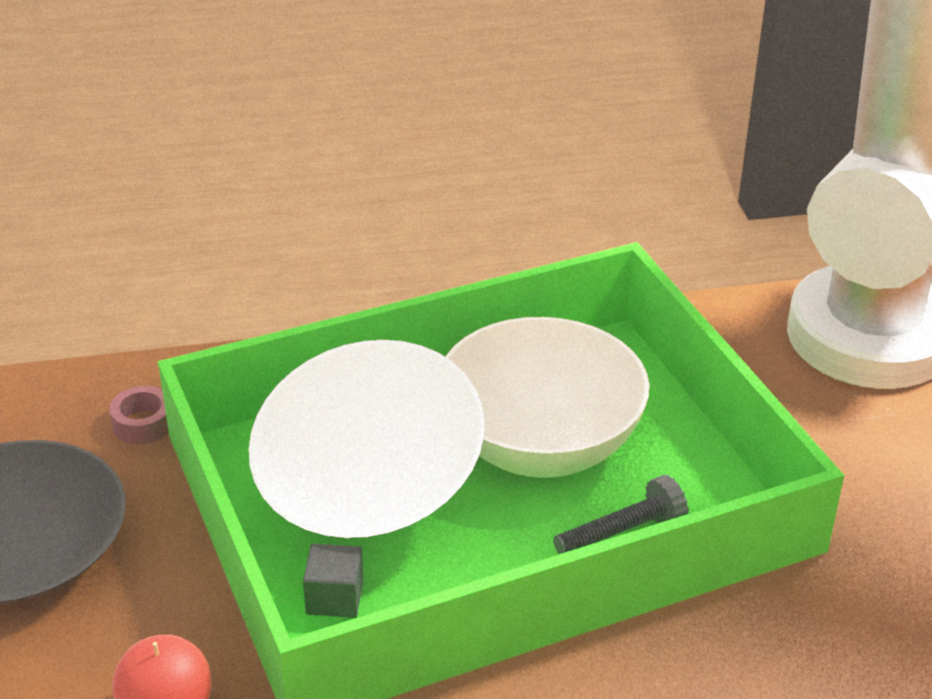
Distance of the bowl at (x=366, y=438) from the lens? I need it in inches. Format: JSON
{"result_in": 43.9}
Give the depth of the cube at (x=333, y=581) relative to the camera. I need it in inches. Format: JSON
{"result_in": 40.1}
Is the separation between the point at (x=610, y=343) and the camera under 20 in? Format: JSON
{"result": false}
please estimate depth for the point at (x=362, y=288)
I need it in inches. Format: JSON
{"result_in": 109.5}
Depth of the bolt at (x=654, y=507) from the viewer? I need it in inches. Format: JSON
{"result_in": 42.8}
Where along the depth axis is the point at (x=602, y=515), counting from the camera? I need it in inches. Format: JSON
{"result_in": 43.9}
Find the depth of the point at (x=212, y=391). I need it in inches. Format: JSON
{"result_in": 45.8}
